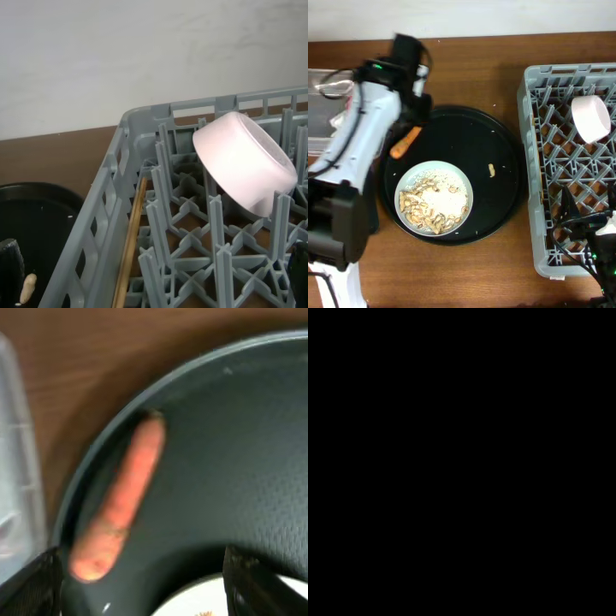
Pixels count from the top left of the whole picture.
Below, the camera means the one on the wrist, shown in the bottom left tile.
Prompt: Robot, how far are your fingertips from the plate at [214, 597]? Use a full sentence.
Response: The distance separating the plate at [214, 597] from the fingertips is 145 millimeters.

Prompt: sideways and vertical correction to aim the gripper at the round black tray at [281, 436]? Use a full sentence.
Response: To line the gripper up with the round black tray at [281, 436], it should move 99 millimeters to the right and 1 millimeter up.

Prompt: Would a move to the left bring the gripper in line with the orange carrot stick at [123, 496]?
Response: Yes.

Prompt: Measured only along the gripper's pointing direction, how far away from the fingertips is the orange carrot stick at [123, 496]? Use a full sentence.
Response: To be level with the orange carrot stick at [123, 496], the gripper must still advance 91 millimeters.

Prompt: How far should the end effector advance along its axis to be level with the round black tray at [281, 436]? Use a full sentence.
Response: Counting only the direction the gripper points, the round black tray at [281, 436] is ahead of the jaw tips by 117 millimeters.

